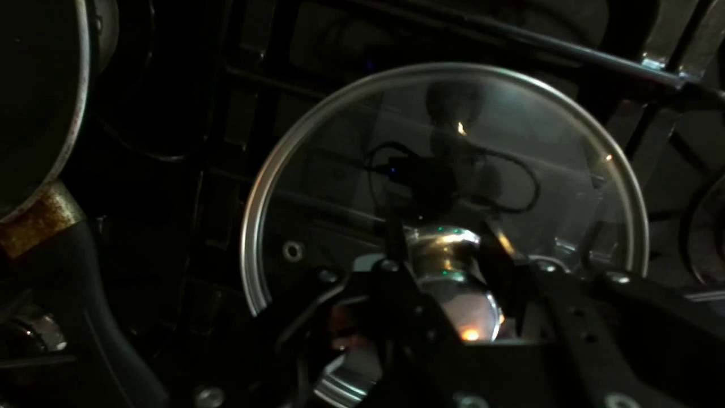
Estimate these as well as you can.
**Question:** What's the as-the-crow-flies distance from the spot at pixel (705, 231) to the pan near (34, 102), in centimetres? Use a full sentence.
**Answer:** From the spot at pixel (705, 231) to the pan near (34, 102) it is 36.8 centimetres.

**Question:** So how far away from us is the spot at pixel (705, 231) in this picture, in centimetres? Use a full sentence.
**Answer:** Seen from the camera, the spot at pixel (705, 231) lies at a depth of 24.6 centimetres.

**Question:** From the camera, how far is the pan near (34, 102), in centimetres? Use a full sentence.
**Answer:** From the lens, the pan near (34, 102) is about 19.9 centimetres away.

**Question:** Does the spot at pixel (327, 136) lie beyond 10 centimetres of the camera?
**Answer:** Yep

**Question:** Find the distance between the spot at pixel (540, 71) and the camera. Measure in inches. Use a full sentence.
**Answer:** The distance from the camera to the spot at pixel (540, 71) is 8.4 inches.

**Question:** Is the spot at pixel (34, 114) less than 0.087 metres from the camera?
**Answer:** Nope

